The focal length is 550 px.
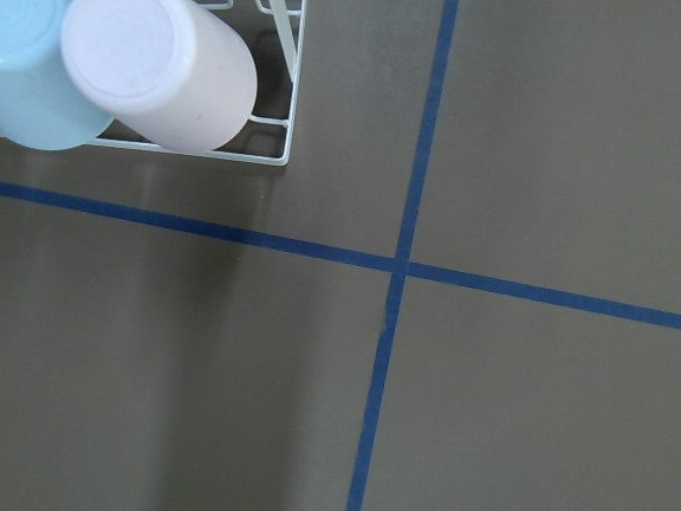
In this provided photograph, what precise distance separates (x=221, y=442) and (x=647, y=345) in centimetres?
29.1

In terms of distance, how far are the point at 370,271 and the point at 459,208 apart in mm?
74

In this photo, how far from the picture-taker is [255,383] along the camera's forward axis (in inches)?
14.48

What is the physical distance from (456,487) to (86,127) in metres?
0.313

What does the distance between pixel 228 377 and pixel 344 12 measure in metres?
0.267

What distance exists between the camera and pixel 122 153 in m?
0.383

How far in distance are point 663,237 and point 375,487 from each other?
257mm

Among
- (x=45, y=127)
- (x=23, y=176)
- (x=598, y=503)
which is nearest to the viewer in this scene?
(x=45, y=127)

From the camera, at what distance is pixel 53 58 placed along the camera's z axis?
0.757 feet

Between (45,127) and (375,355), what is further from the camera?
(375,355)

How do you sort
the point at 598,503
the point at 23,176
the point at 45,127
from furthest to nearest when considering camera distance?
the point at 23,176 → the point at 598,503 → the point at 45,127

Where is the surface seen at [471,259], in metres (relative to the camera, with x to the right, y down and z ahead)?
(0.089, 0.003, 0.372)

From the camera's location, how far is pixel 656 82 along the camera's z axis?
380mm

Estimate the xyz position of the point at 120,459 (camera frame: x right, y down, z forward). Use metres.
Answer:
(-0.148, 0.137, 0.365)

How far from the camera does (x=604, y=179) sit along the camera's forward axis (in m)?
0.375

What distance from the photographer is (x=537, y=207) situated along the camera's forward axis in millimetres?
374

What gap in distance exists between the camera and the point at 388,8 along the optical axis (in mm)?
388

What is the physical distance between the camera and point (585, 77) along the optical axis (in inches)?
14.99

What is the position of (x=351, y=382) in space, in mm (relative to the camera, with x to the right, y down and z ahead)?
(8, 86, 367)

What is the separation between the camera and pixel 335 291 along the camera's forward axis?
0.372 metres

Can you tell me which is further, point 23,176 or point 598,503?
point 23,176

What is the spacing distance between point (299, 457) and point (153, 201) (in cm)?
20.1
